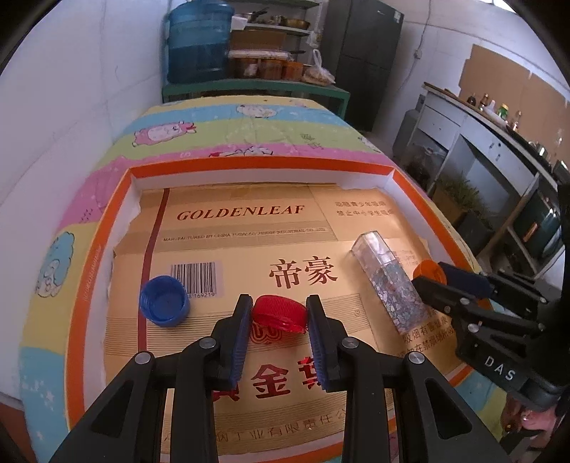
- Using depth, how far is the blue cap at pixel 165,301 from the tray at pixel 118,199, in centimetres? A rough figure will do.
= 10
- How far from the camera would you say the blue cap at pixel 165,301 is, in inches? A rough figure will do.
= 5
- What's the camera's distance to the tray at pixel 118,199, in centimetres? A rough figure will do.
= 15
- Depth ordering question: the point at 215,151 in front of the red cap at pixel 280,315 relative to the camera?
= no
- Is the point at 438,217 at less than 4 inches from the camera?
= no
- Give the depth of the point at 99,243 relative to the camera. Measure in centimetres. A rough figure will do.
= 12
